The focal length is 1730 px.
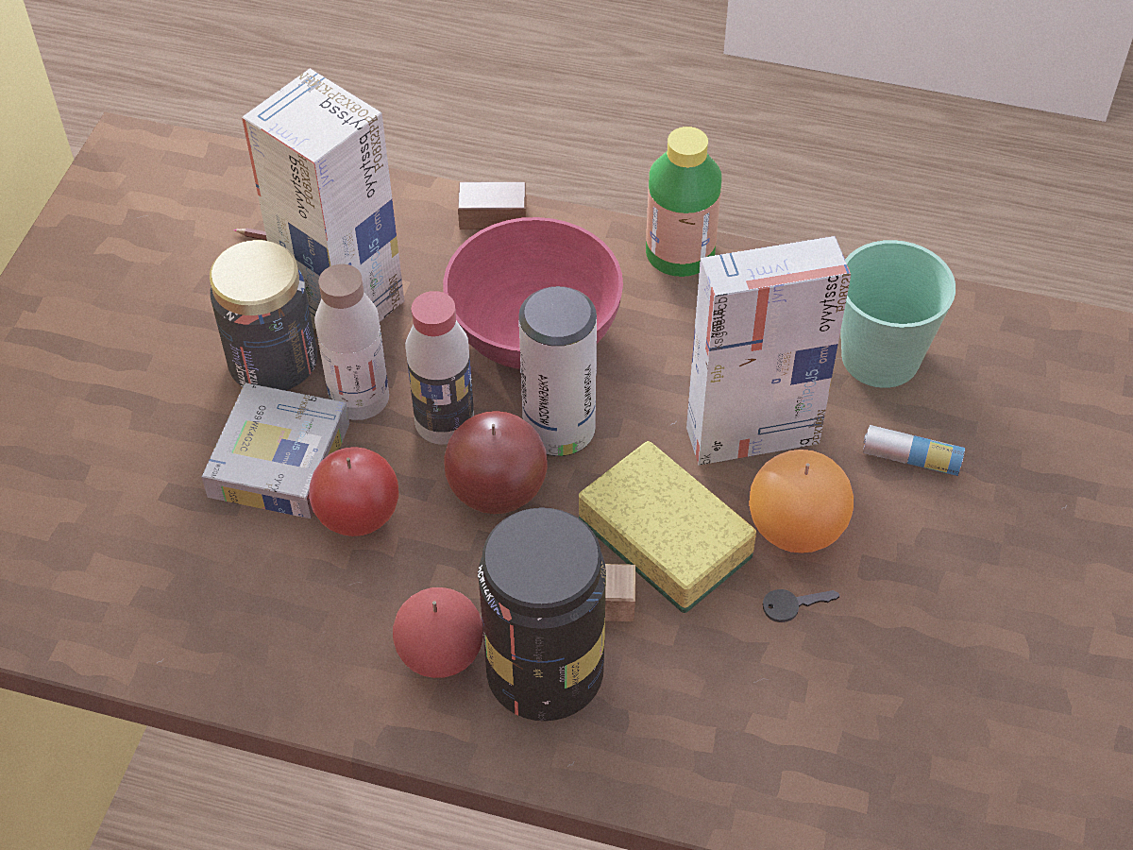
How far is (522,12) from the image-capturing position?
2.823 m

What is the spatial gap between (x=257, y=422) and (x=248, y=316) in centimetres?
7.8

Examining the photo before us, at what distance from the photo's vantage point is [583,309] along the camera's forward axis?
1.174 meters

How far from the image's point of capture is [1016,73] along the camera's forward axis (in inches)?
103.51

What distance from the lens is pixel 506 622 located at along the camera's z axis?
104.1cm

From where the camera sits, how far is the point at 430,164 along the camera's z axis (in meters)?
2.611

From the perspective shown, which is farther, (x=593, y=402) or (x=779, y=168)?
(x=779, y=168)

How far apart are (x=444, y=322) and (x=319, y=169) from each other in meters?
0.134

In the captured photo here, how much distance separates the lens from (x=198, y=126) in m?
2.665

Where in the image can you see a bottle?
(683, 204)

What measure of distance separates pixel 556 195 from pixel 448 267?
1.292 metres

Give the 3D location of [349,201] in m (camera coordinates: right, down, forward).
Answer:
(-0.153, -0.158, 1.225)

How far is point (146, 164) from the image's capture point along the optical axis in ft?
4.758

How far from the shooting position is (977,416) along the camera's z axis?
128.5 centimetres

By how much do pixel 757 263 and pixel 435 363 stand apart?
23.5 centimetres

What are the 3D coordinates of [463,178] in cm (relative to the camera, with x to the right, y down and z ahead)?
(-15.5, -37.0, 259.4)

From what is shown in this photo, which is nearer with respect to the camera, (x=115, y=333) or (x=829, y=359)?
(x=829, y=359)

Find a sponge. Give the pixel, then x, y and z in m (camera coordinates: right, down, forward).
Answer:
(667, 526), at (0.069, 0.070, 1.187)

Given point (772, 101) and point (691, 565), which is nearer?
point (691, 565)
